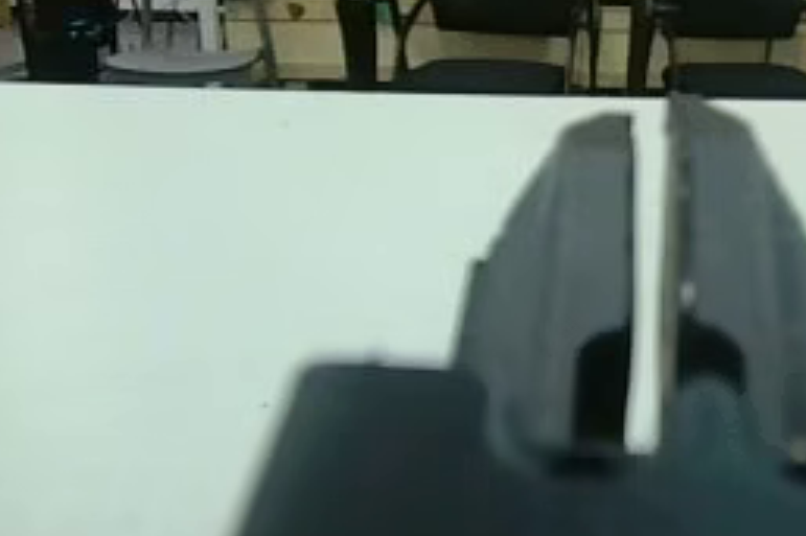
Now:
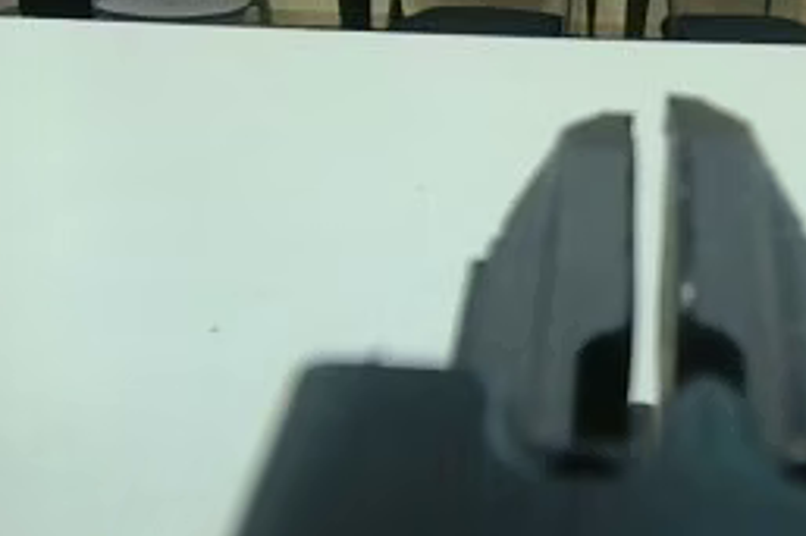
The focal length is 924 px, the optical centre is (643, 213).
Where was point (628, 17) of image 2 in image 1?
[630, 67]
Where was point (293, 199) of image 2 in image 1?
[326, 267]
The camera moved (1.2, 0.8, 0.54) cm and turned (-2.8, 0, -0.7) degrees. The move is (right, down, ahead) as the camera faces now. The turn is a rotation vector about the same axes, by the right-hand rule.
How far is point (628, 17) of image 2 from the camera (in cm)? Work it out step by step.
In image 1: (630, 67)
Lens distortion: small
Without the rotation = (630, 67) rotated by (2.8, 0, 0.7) degrees = (632, 20)
Disparity in x = 632 - 628 = 4 px, too small to triangulate
Depth ≈ 289.8 cm
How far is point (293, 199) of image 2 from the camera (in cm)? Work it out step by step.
In image 1: (326, 267)
Lens distortion: small
Without the rotation = (326, 267) rotated by (2.8, 0, 0.7) degrees = (326, 218)
Disparity in x = 326 - 293 = 33 px
Pixels from centre = 326 - 643 = -317 px
Depth = (focal length · move right - pixels from centre · move ahead) / disparity = (924 · 1.2 - (-317) · 0.54) / 33 = (1108.8 - (-171.18)) / 33 = 1279.98 / 33 = 38.8 cm
